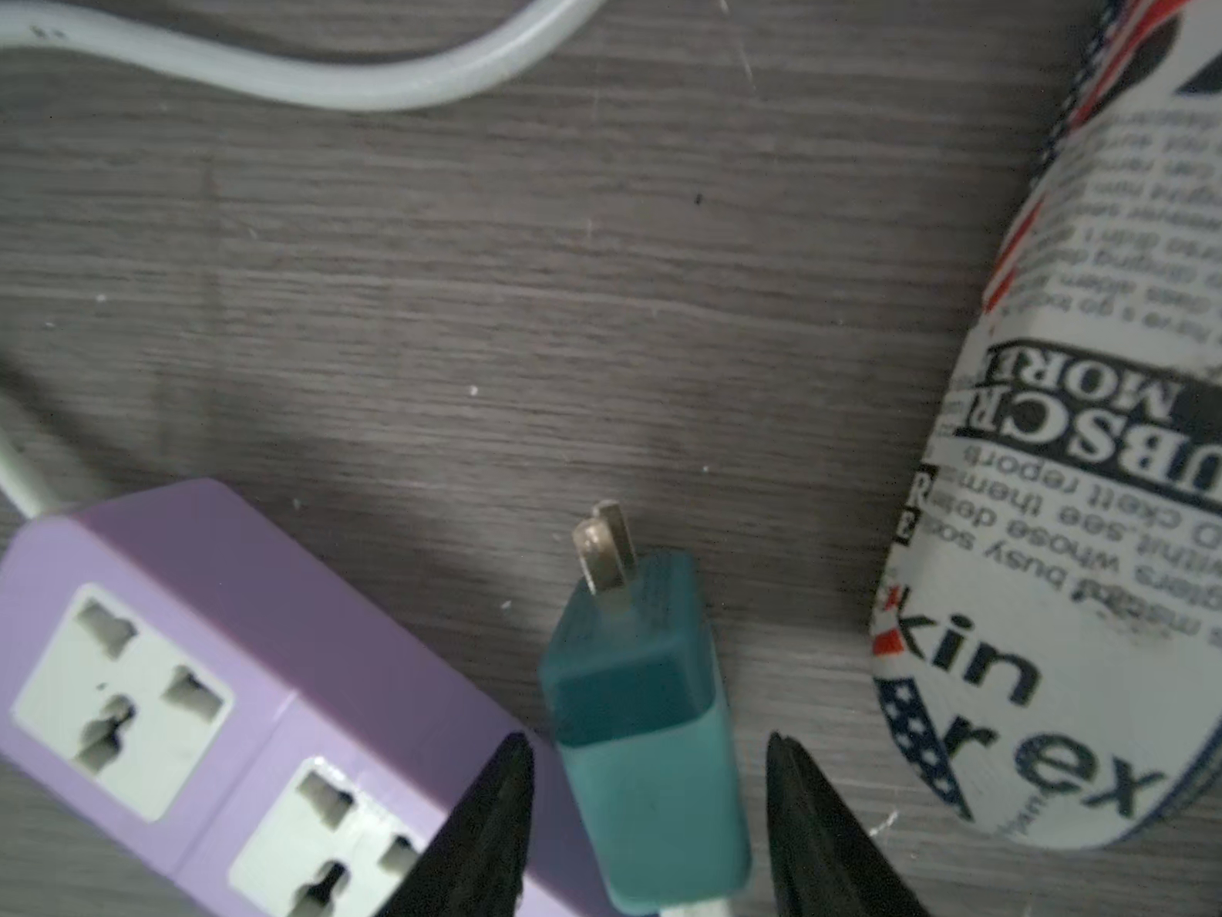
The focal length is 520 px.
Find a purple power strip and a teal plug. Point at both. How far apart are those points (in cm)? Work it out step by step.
Purple power strip: at (184, 681), depth ≈ 9.4 cm
Teal plug: at (648, 722), depth ≈ 7.7 cm
Offset across the image ≈ 8.5 cm
Depth offset = 9.4 − 7.7 = 1.7 cm
Total distance = √(offset across the image² + depth offset²) = √(8.5² + 1.7²) = 8.7 cm
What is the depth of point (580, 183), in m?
0.105
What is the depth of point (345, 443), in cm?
11.5
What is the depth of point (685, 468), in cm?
11.3
